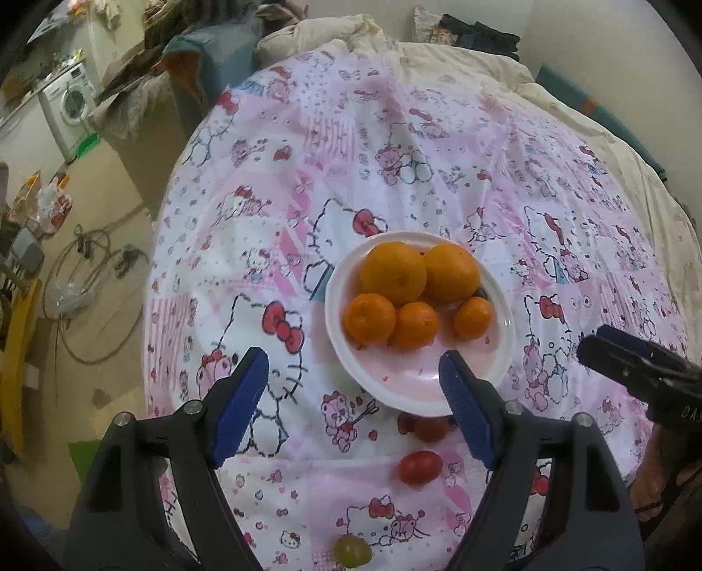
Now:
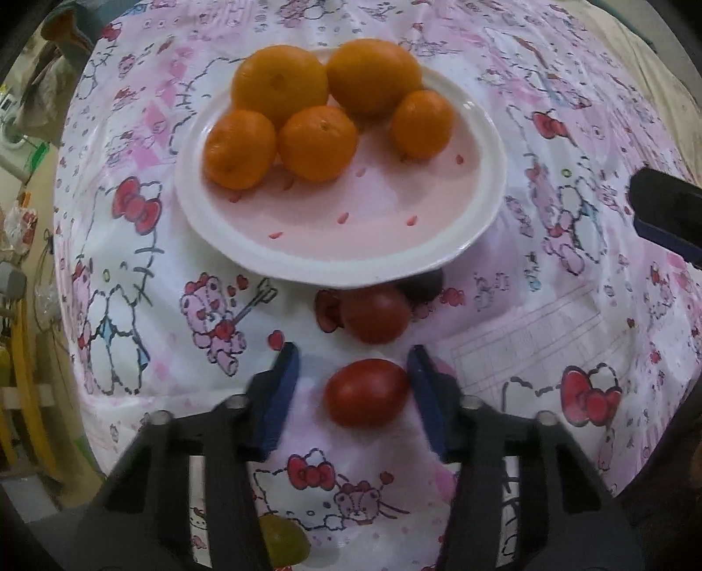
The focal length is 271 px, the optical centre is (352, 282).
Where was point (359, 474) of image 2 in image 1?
[408, 510]
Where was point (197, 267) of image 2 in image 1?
[333, 387]
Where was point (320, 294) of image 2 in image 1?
[402, 414]
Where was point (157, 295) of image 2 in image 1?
[303, 399]
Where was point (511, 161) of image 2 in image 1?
[517, 342]
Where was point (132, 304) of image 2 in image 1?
[277, 399]
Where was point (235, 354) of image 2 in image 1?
[350, 440]
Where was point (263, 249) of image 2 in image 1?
[380, 387]
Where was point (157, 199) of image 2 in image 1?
[299, 328]
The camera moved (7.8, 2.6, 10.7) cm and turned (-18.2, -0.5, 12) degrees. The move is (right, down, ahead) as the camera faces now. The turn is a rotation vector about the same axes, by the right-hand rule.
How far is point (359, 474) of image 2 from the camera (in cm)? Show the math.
Match in image 1: (408, 510)
Lens distortion: too large to triangulate
Depth by eye: about 10.7 cm
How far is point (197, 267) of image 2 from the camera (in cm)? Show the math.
Match in image 1: (333, 387)
Lens distortion: too large to triangulate
Depth by eye: about 12.7 cm
